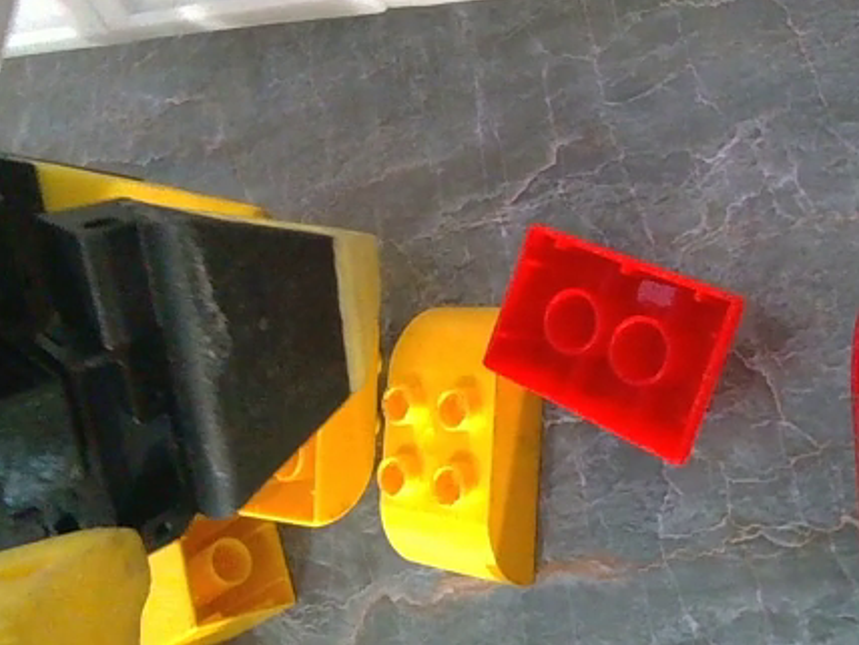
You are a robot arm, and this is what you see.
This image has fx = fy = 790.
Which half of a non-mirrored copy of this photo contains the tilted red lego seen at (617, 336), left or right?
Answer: right
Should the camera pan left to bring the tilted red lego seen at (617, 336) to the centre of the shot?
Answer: no
